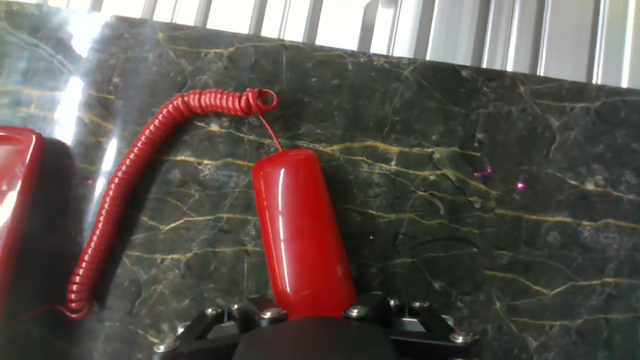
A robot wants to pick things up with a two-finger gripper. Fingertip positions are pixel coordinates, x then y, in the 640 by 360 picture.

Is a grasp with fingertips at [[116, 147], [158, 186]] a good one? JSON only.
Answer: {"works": true}

